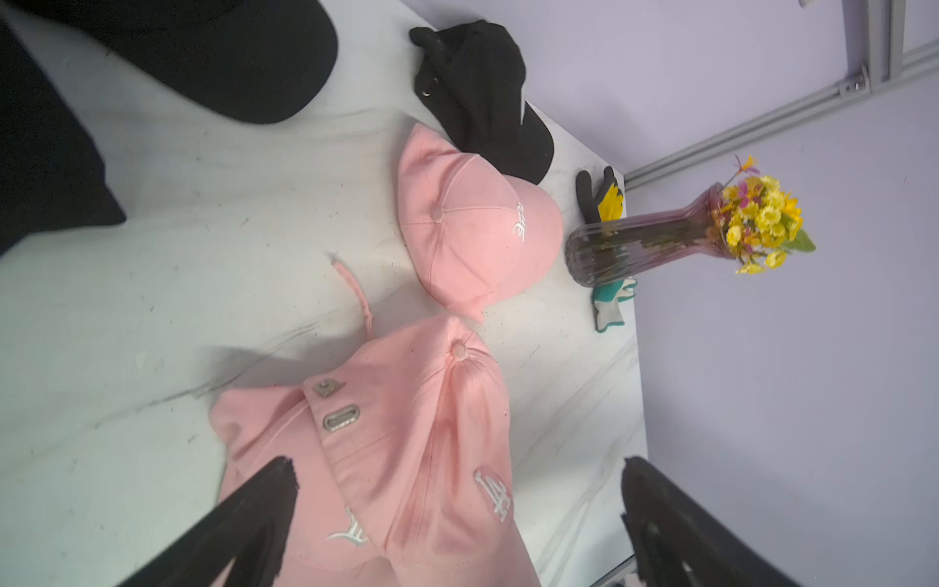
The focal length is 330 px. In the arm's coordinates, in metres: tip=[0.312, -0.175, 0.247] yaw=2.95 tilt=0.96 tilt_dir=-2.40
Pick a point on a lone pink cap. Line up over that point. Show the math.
Lone pink cap: pixel (479, 224)
Going straight down, the gripper lands at: (298, 421)
Offset right in the picture ~ 0.150 m
Offset up in the picture ~ 0.171 m
Picture right, in the arm's axes = (cos(yaw), sin(yaw)) = (cos(2.95), sin(2.95)) = (-0.982, 0.190)
Picture up, in the arm's axes = (-sin(yaw), cos(yaw)) = (-0.190, -0.982)
Move = offset right * picture right + offset up * picture up = 0.150 * (-0.982, 0.190) + 0.171 * (-0.190, -0.982) = (-0.180, -0.139) m
Target = tip + move = (0.312, -0.175) + (-0.180, -0.139) = (0.132, -0.314) m
Distance to move = sqrt((-0.180)**2 + (-0.139)**2) = 0.227 m
Lined up already (within 0.02 m)? 0.227 >= 0.02, so no
